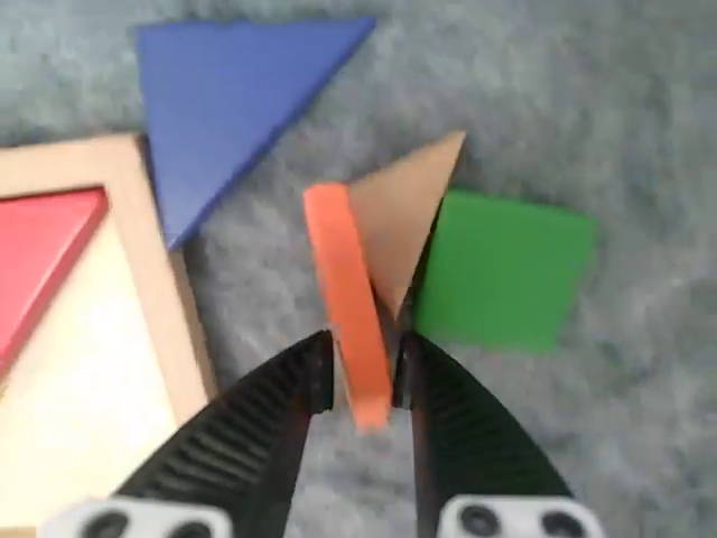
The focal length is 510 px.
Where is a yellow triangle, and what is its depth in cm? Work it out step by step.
Location: (397, 198)
Edges: (350, 194), (430, 225)
Span in pixels = √((430 - 350)² + (225 - 194)²) = 86 px
True span ≈ 2.0 cm
Depth = focal length · true span / span in pixels = 510 · 2.0 / 86 = 11.9 cm
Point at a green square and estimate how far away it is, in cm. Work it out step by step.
Location: (509, 260)
Edges: (428, 260), (576, 288)
Span in pixels = √((576 - 428)² + (288 - 260)²) = 151 px
True span ≈ 3.4 cm
Depth = focal length · true span / span in pixels = 510 · 3.4 / 151 = 11.5 cm
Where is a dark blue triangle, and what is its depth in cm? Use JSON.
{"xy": [225, 86], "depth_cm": 10.4}
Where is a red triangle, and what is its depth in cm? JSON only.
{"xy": [46, 230], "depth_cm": 11.4}
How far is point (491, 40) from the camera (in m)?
0.11
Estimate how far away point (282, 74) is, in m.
0.10
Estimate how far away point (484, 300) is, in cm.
11.7
